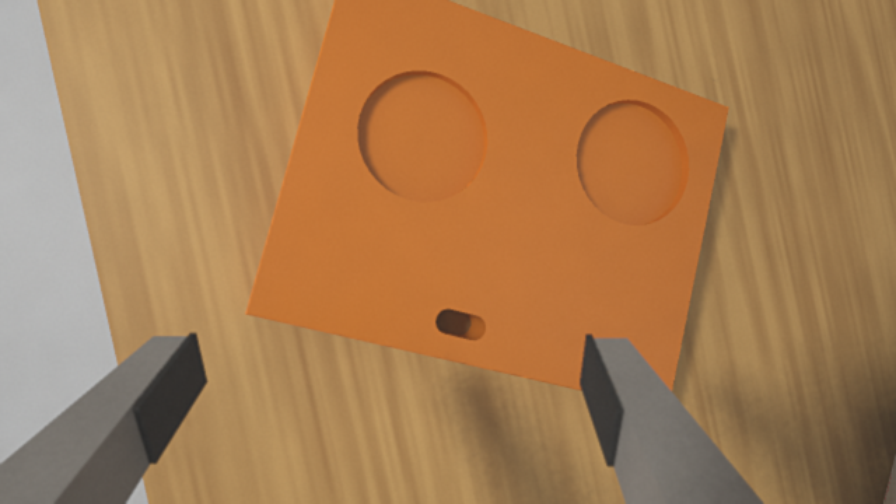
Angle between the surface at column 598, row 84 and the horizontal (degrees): 0 deg
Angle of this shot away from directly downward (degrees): 14 deg
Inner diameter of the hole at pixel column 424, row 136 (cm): 4.2 cm
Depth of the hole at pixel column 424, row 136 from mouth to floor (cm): 0.4 cm
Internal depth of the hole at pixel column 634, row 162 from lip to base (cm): 0.4 cm
